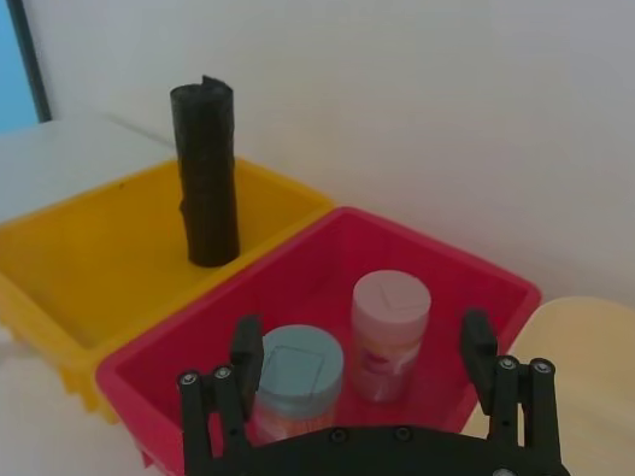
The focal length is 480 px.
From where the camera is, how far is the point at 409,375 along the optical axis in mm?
330

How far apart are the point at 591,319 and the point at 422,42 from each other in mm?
243

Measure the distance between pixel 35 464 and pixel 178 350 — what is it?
0.103m

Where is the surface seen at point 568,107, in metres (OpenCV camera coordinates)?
(0.179, -0.093, 0.325)

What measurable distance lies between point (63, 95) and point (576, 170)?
703 millimetres

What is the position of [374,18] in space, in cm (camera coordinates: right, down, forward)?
(4.7, -18.2, 38.3)

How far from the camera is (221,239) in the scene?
1.375 ft

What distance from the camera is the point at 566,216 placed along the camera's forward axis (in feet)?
1.174

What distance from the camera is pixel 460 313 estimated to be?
371 mm

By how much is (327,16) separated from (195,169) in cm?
17.8

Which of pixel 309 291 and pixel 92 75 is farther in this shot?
pixel 92 75

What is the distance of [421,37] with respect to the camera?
0.367m

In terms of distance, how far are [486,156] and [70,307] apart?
1.180 ft

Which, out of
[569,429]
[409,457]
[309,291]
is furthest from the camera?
[309,291]

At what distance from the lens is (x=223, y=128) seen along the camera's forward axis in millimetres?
364

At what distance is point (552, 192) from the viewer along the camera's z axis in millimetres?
357

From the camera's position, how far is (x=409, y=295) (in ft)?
1.022

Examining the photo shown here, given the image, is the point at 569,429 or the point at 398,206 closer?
the point at 569,429

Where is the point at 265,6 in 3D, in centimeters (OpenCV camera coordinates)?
(-4.9, -21.8, 43.9)

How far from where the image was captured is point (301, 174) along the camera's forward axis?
0.502 metres

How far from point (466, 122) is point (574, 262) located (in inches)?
5.57

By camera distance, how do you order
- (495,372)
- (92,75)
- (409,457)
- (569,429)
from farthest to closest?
(92,75) → (569,429) → (495,372) → (409,457)

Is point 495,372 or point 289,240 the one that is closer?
point 495,372
